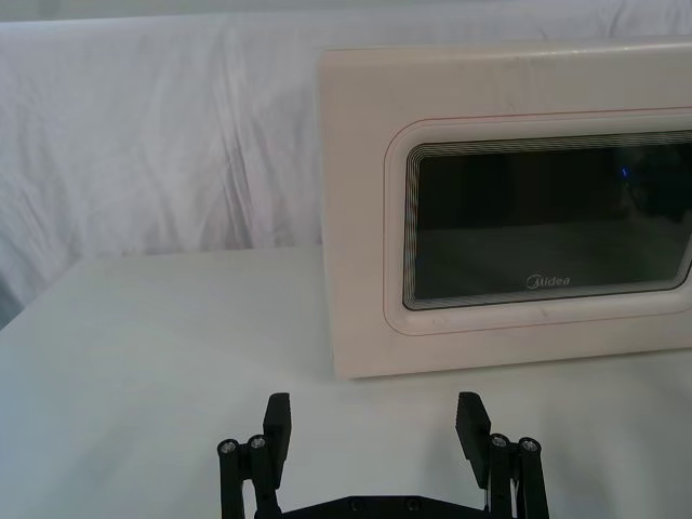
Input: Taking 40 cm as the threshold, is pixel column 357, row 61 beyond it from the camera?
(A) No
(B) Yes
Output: A
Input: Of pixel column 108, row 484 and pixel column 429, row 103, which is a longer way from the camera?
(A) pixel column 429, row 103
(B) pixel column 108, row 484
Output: B
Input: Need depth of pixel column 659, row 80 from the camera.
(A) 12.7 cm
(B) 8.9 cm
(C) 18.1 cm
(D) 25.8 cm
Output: D
